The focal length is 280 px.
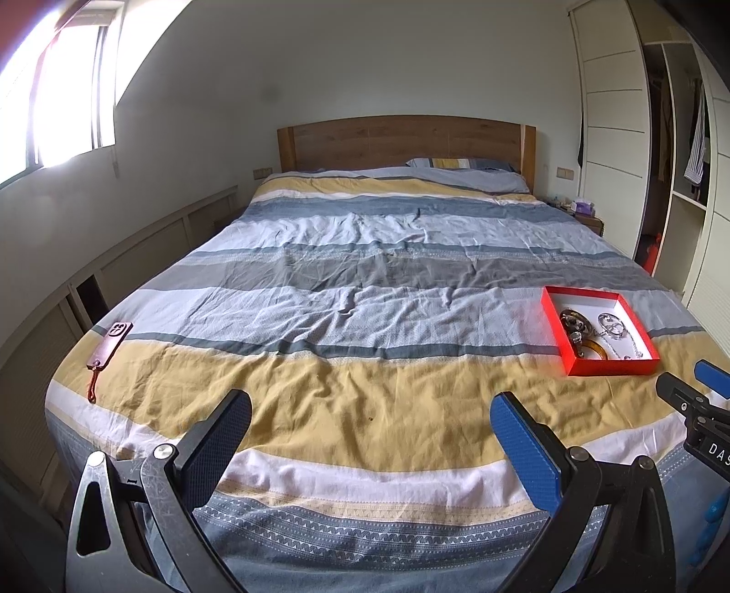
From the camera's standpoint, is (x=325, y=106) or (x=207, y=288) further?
(x=325, y=106)

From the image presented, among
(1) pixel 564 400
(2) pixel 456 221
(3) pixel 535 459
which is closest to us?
(3) pixel 535 459

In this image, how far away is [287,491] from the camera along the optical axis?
0.236m

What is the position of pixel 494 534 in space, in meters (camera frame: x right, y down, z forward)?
(0.113, 0.203, 0.176)

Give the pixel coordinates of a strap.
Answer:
[92,385]

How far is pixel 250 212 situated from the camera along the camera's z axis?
126.4 cm

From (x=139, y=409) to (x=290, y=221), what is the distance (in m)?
0.933

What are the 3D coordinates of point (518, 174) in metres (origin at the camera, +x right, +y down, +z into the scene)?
(1.061, -0.979, 1.639)

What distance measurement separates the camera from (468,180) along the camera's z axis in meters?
1.501

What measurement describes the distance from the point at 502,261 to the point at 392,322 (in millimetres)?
391

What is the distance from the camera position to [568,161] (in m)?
1.568

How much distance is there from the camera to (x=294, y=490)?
0.238 m

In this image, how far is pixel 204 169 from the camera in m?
1.526

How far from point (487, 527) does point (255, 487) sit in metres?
0.236

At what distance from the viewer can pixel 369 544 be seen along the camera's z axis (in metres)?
0.184

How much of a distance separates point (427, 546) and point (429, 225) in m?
0.922

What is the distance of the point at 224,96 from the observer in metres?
1.493

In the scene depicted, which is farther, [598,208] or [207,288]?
[598,208]

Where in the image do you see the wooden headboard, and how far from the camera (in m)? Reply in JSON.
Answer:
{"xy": [402, 141], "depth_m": 1.660}
